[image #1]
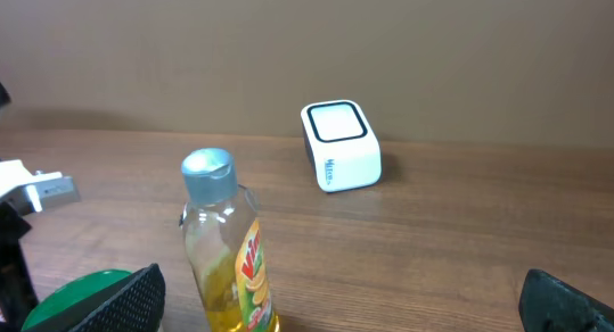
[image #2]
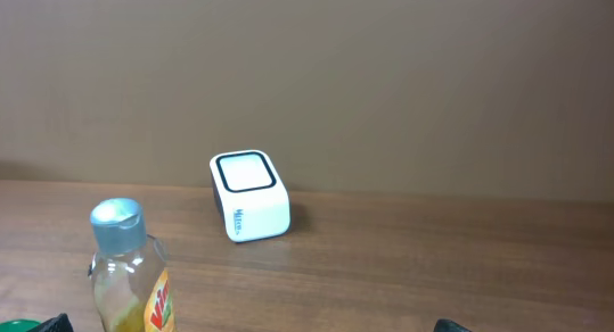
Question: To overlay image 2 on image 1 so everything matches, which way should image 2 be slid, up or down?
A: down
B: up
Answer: B: up

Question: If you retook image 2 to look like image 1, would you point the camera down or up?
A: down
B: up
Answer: A: down

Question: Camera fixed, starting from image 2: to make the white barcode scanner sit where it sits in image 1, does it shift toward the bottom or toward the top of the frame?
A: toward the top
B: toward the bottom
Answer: A: toward the top

